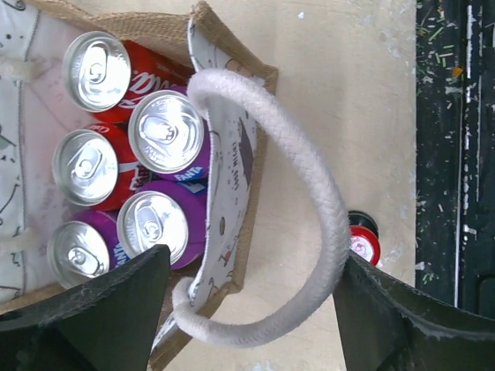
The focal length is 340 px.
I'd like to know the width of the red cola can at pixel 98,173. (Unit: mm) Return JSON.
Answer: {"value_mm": 60}
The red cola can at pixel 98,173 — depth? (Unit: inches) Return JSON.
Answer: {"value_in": 9.4}
